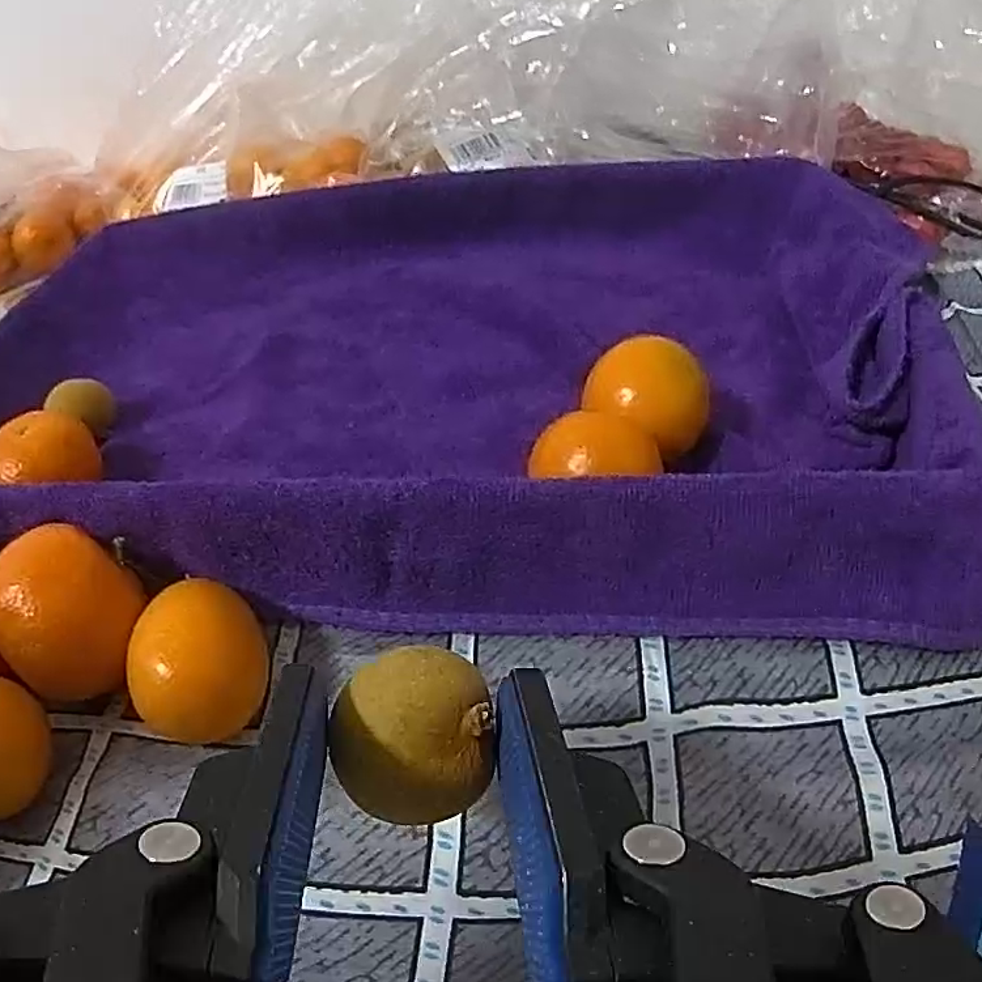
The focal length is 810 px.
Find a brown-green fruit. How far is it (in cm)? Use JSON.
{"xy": [413, 738], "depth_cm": 11.2}
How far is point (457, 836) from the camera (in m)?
0.143
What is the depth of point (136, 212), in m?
0.429
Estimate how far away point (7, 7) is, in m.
0.434
